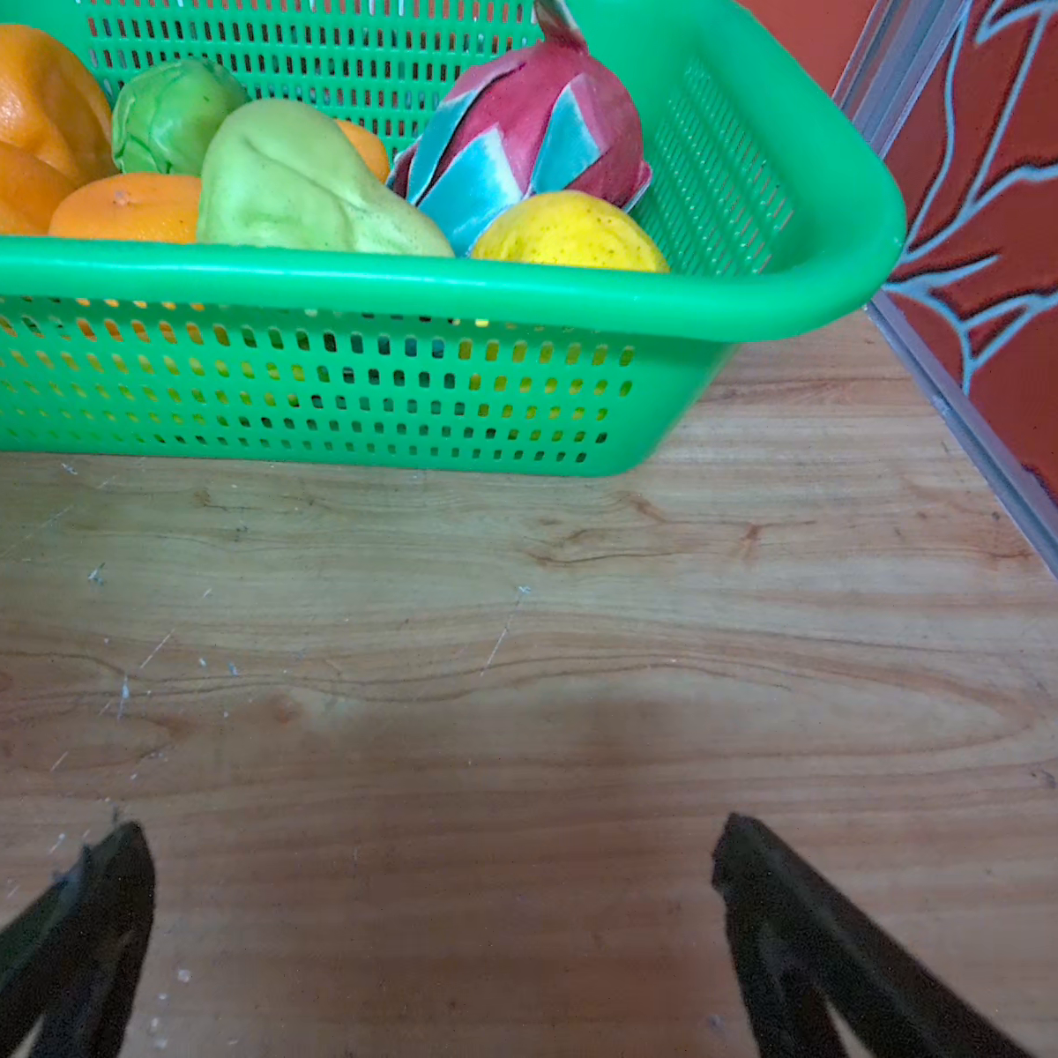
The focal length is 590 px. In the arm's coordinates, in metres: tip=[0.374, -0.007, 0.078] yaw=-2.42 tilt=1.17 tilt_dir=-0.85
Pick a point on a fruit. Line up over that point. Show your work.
Fruit: at (288, 184)
Going straight down, the gripper lands at: (441, 925)
Error right in the picture: about -0.050 m
Error up in the picture: about 0.170 m
Picture right, in the arm's axes = (cos(yaw), sin(yaw)) = (cos(-2.42), sin(-2.42)) = (-0.751, -0.661)
Picture up, in the arm's axes = (-sin(yaw), cos(yaw)) = (0.661, -0.751)
Move = error right * picture right + error up * picture up = -0.050 * (-0.751, -0.661) + 0.170 * (0.661, -0.751) = (0.150, -0.095) m
Target = tip + move = (0.374, -0.007) + (0.150, -0.095) = (0.524, -0.102) m
Length of the move = sqrt(0.150^2 + (-0.095)^2) = 0.178 m
Lined up already (within 0.02 m)? 0.178 >= 0.02, so no
